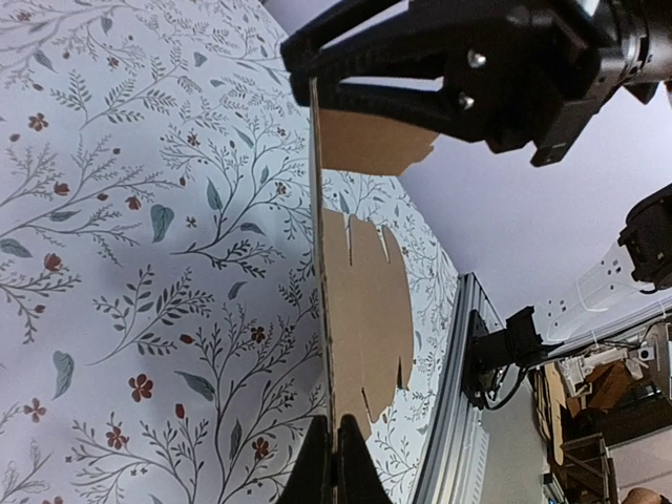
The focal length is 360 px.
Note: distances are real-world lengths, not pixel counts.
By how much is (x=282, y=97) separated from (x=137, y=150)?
0.257m

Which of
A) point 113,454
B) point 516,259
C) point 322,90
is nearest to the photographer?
point 322,90

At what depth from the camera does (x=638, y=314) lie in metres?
0.602

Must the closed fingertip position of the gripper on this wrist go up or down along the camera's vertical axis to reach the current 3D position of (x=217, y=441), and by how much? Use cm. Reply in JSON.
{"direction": "down", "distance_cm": 7.7}

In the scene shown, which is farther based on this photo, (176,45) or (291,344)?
(176,45)

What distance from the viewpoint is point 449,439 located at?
40.9 cm

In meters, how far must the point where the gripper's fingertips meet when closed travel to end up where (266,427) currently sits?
0.173

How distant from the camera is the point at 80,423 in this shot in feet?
0.481

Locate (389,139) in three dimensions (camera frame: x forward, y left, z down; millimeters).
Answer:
(172, -28, -53)

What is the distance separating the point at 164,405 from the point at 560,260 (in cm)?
73.8

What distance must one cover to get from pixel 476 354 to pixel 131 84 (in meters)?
0.602

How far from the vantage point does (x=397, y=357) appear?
0.395 metres

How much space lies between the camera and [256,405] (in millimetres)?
240

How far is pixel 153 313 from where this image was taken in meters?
0.213

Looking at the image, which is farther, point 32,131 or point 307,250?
point 307,250

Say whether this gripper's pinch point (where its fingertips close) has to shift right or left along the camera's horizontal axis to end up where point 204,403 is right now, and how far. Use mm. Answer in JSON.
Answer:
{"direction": "left", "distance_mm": 86}

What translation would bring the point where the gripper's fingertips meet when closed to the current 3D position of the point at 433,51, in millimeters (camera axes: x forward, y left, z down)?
(6, -31, -114)

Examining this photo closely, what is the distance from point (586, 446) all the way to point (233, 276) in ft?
12.319

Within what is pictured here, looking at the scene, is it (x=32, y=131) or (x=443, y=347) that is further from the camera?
(x=443, y=347)

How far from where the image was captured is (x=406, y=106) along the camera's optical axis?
127 millimetres

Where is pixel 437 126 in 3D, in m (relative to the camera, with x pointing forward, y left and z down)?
(0.134, -0.042, -0.048)

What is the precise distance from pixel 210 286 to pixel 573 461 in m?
3.848

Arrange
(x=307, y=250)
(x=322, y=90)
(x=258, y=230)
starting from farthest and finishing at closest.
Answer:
(x=307, y=250) > (x=258, y=230) > (x=322, y=90)

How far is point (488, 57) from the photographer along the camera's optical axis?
0.097m

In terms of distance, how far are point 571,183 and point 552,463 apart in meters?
0.730

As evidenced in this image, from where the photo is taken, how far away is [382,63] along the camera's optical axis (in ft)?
0.347

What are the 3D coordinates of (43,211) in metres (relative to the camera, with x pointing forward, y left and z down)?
(0.176, 0.184, -0.022)
